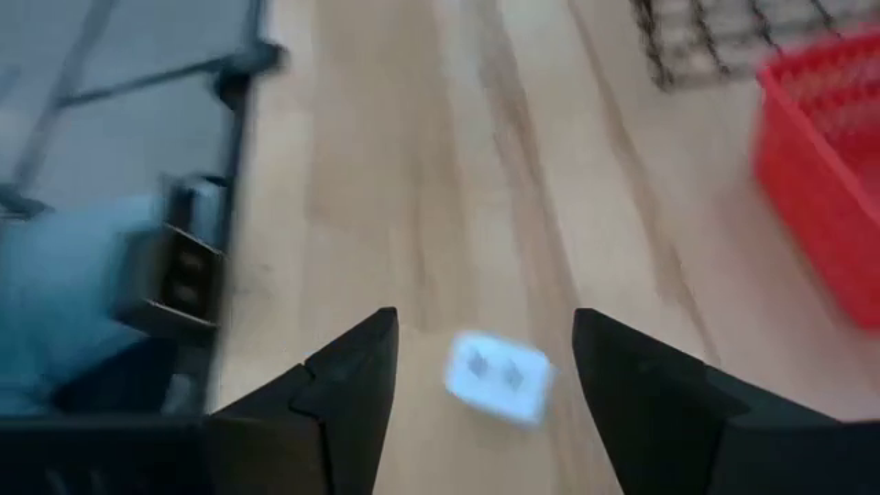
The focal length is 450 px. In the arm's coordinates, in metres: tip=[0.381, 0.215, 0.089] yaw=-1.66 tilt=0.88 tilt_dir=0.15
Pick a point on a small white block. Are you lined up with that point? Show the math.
Small white block: at (499, 370)
Going straight down, the gripper lands at: (508, 368)
Offset right in the picture ≈ -0.003 m
Offset up in the picture ≈ 0.000 m
Picture right, in the arm's axes = (cos(yaw), sin(yaw)) = (cos(-1.66), sin(-1.66)) = (-0.089, -0.996)
Picture up, in the arm's axes = (-sin(yaw), cos(yaw)) = (0.996, -0.089)
Move = offset right × picture right + offset up × picture up = -0.003 × (-0.089, -0.996) + 0.000 × (0.996, -0.089) = (0.000, 0.003) m
Target = tip + move = (0.381, 0.215) + (0.000, 0.003) = (0.381, 0.218) m
Distance to move = √(0.000² + 0.003²) = 0.003 m
Lined up (within 0.02 m)? 0.003 < 0.02, so yes
